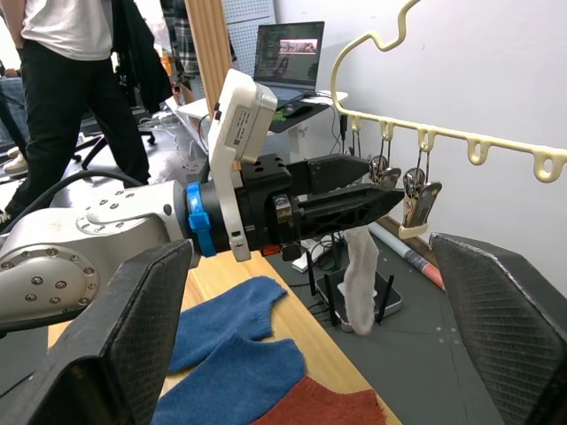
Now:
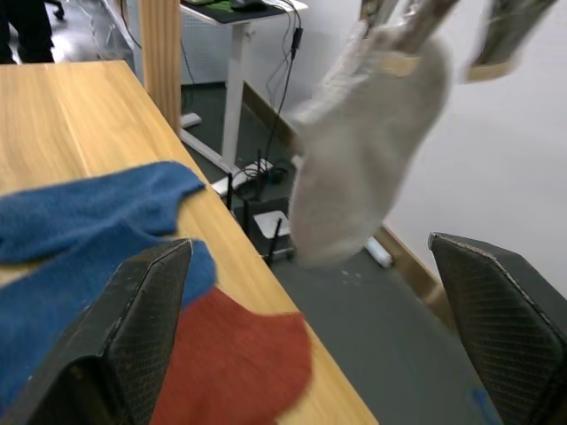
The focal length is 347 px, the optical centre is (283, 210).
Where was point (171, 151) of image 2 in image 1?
[259, 268]
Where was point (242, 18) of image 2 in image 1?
[294, 122]
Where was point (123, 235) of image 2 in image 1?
[237, 344]
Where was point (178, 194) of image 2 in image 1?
[268, 303]
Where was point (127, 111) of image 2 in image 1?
hidden
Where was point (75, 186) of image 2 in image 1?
[199, 309]
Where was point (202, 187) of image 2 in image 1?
[285, 293]
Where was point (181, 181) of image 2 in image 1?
[269, 291]
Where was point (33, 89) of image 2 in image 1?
hidden
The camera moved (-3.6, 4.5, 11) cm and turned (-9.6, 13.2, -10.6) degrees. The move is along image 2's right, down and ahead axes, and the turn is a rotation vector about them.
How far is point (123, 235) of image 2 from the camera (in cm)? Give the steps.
Same point in image 1: (237, 344)
Lens distortion: small
Without the rotation = (237, 344) rotated by (9.6, -13.2, 10.6) degrees = (137, 269)
Parallax in y = 269 − 235 = 34 px
Pixels from centre = 269 − 210 = 59 px
Depth = (focal length × move down − pixels from centre × move ahead) / parallax = (347 × 4.5 − 59 × 11) / 34 = (1561.5 − 649) / 34 = 912.5 / 34 = 26.8 cm
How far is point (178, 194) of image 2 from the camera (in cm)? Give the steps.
Same point in image 1: (268, 303)
Lens distortion: small
Without the rotation = (268, 303) rotated by (9.6, -13.2, 10.6) degrees = (176, 234)
Parallax in y = 234 − 194 = 40 px
Pixels from centre = 234 − 210 = 24 px
Depth = (focal length × move down − pixels from centre × move ahead) / parallax = (347 × 4.5 − 24 × 11) / 40 = (1561.5 − 264) / 40 = 1297.5 / 40 = 32.4 cm
